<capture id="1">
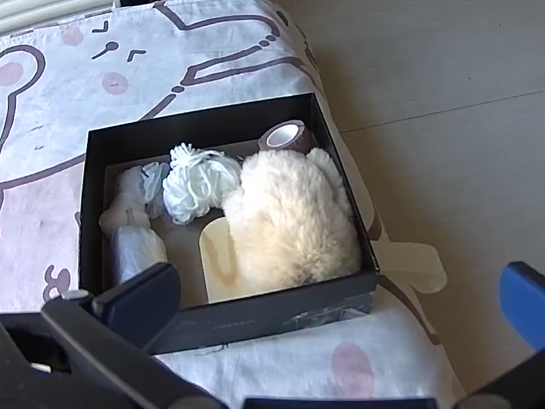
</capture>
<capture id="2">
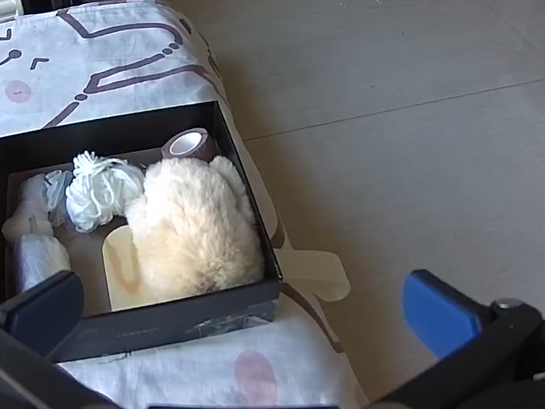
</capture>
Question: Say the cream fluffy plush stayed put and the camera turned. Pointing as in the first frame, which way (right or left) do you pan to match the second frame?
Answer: Right.

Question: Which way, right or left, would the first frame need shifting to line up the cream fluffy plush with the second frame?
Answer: Left.

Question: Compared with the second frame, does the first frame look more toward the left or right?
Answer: Left.

